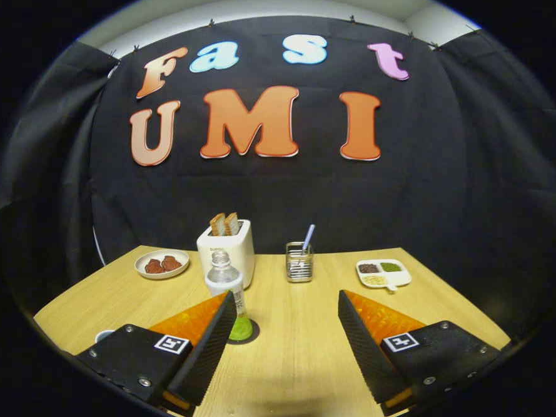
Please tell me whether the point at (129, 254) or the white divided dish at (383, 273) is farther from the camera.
Probably the point at (129, 254).
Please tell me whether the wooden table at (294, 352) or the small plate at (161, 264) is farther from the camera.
Probably the small plate.
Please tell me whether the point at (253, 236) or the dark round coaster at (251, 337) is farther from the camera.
Probably the point at (253, 236).
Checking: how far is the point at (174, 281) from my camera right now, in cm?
The depth is 51.5cm.
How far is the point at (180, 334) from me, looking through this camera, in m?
Maybe 0.080m.
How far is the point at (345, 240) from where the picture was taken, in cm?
It's 72.9cm away.
